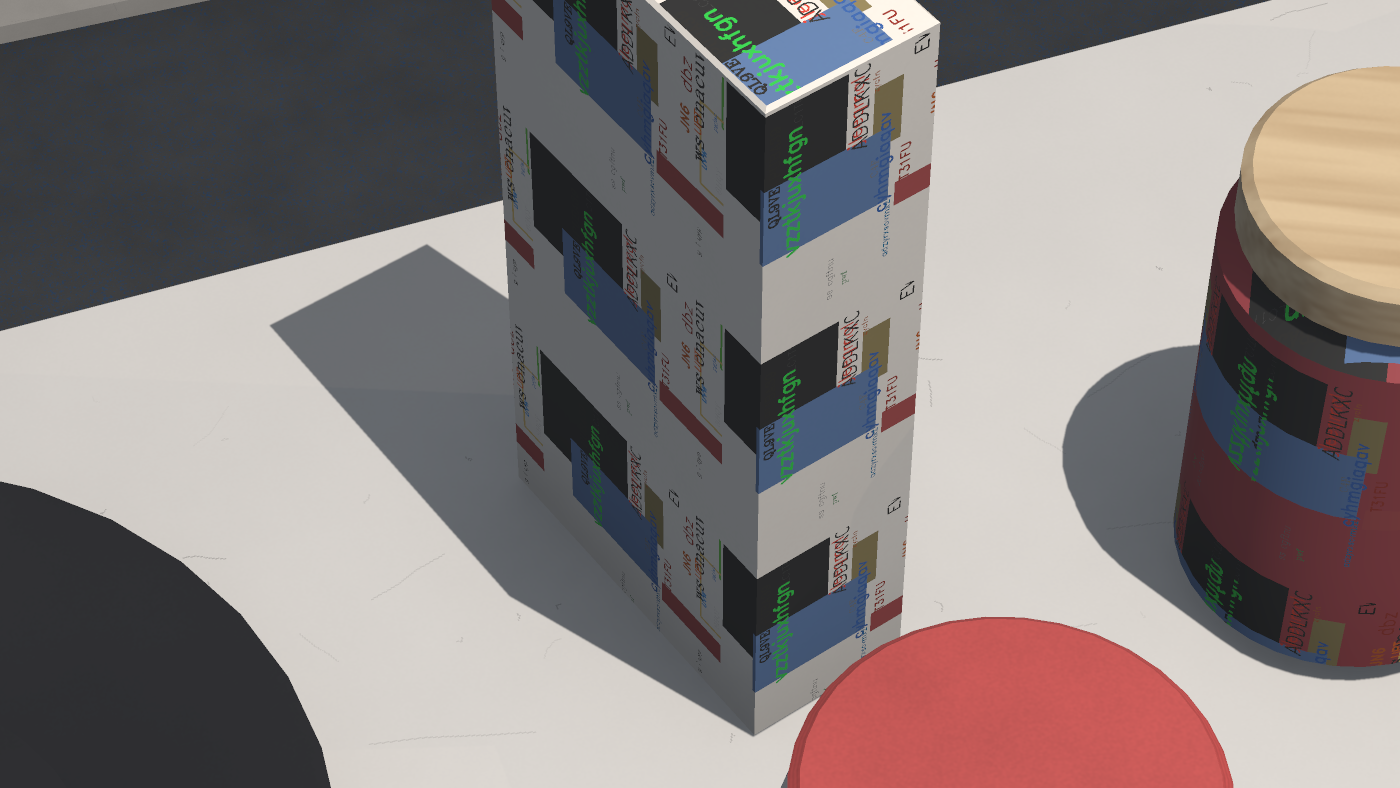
- Tell me how far into the scene the box seen at [723, 313] sits, measured from the camera.
- Around 0.669 m
- How far back from the lens is pixel [575, 554]?
- Around 0.781 m
- Checking: how far is pixel [860, 173] from my camera right now?
- Around 0.647 m
- Please determine how far apart the box seen at [723, 313] and pixel [693, 528] are.
- Around 0.070 m
- From this vantage point, how far off is pixel [1290, 174]?
- Around 0.696 m
- At what distance from the camera does pixel [693, 528] appear?
- Around 0.727 m
- I want to know how far pixel [20, 721] is from the camera.
- Around 0.747 m
